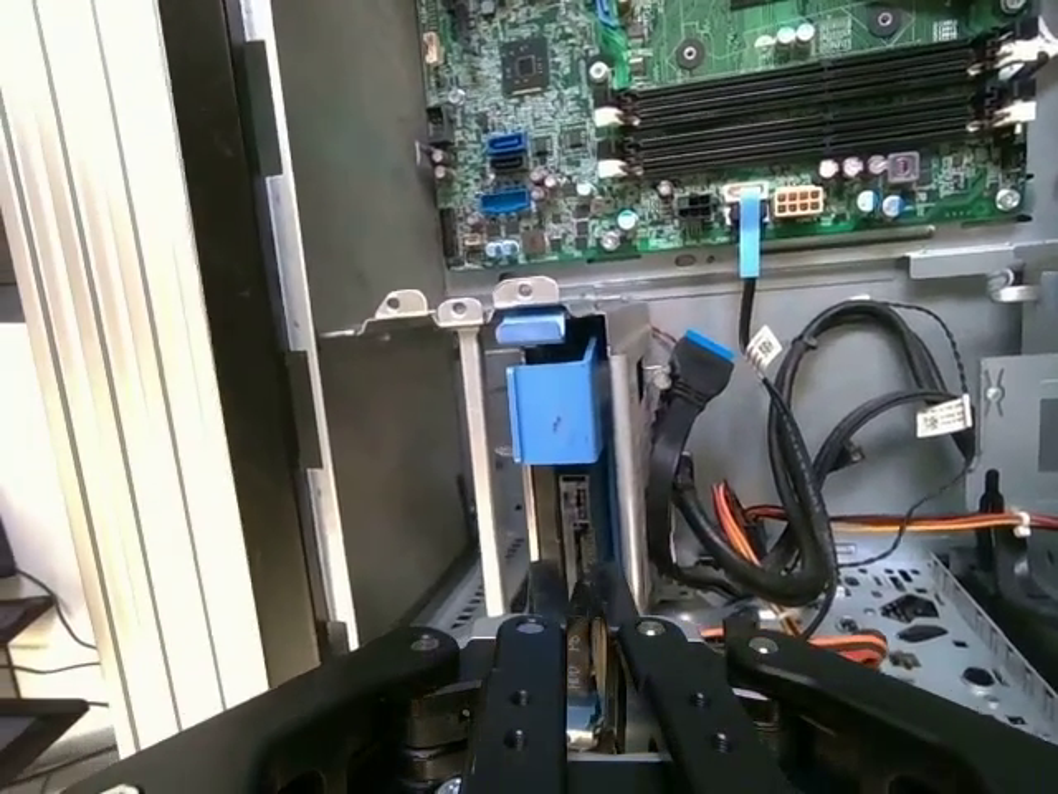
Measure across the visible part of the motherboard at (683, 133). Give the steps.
True size ≈ 24.2 cm
Endpoints: (430, 133), (1022, 133)
Apparent size = 1022 − 430 = 592 px
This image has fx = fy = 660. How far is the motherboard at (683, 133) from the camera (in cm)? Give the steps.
Depth = focal length × true size / apparent size = 660 × 24.2 / 592 = 27.0 cm
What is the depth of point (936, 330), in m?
0.278
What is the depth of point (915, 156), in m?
0.253
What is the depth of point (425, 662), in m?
0.103
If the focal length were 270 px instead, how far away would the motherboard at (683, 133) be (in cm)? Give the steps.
Depth = focal length × true size / apparent size = 270 × 24.2 / 592 = 11.0 cm
